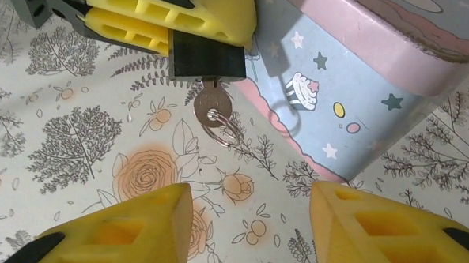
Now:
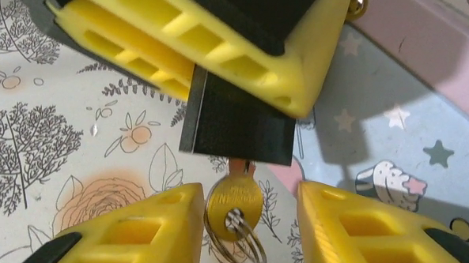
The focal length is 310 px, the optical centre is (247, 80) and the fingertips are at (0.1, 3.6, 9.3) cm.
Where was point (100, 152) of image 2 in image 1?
[135, 133]
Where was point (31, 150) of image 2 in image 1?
[89, 139]
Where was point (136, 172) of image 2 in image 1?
[163, 143]
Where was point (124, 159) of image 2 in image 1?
[153, 135]
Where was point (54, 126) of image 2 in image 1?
[101, 120]
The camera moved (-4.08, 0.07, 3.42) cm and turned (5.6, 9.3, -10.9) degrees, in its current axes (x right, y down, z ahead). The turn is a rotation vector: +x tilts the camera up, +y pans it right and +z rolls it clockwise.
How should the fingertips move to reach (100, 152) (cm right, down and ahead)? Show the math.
Same point in image 1: (135, 133)
Lens distortion: small
With the camera's turn undone = (135, 133) rotated by (-5.6, -9.3, 10.9) degrees = (59, 141)
Parallax in x = 59 - 100 = -41 px
Pixels from centre = 59 - 247 = -188 px
Depth = (focal length · move right - pixels from centre · move ahead) / parallax = (310 · (-4.08) - (-188) · 3.42) / (-41) = (-1264.8 - (-642.96)) / (-41) = -621.84 / (-41) = 15.2 cm
Right of the camera = (x - centre x) · depth / focal length = (100 - 247) · 15.2 / 310 = -7.2 cm
Down from the camera = (y - centre y) · depth / focal length = (152 - 80) · 15.2 / 310 = 3.5 cm
From the fingertips = (right, down, depth) - fingertips = (-7.2, 3.5, 15.2) - (0.1, 3.6, 9.3) = (-7.3, -0.1, 5.9) cm
Between the fingers? no
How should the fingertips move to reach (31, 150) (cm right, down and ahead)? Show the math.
Same point in image 1: (89, 139)
Lens distortion: small
With the camera's turn undone = (89, 139) rotated by (-5.6, -9.3, 10.9) degrees = (2, 139)
Parallax in x = 2 - 31 = -29 px
Pixels from centre = 2 - 247 = -245 px
Depth = (focal length · move right - pixels from centre · move ahead) / parallax = (310 · (-4.08) - (-245) · 3.42) / (-29) = (-1264.8 - (-837.9)) / (-29) = -426.9 / (-29) = 14.7 cm
Right of the camera ≈ -10.4 cm
Down from the camera ≈ 3.4 cm
From the fingertips = (right, down, depth) - fingertips = (-10.4, 3.4, 14.7) - (0.1, 3.6, 9.3) = (-10.5, -0.2, 5.4) cm
Between the fingers? no
